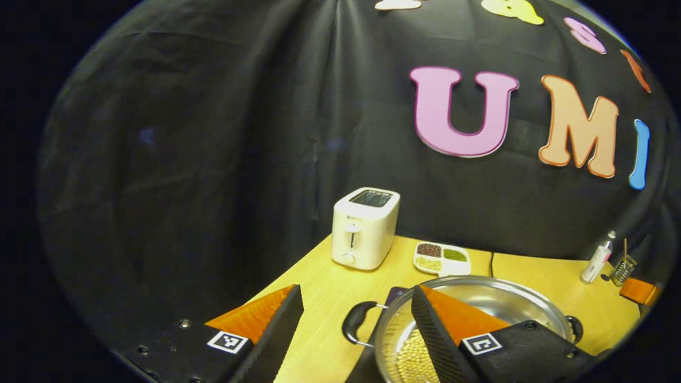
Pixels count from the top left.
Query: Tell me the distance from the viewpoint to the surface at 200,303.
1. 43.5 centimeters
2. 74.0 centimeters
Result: 1
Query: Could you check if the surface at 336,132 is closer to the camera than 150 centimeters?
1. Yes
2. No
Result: 1
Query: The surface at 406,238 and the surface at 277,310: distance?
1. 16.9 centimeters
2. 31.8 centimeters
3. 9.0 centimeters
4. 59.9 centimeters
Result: 4
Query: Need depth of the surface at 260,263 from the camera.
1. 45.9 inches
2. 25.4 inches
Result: 2
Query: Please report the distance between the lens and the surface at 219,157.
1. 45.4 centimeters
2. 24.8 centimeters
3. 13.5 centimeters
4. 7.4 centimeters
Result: 1
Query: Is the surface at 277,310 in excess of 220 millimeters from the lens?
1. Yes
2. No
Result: 2
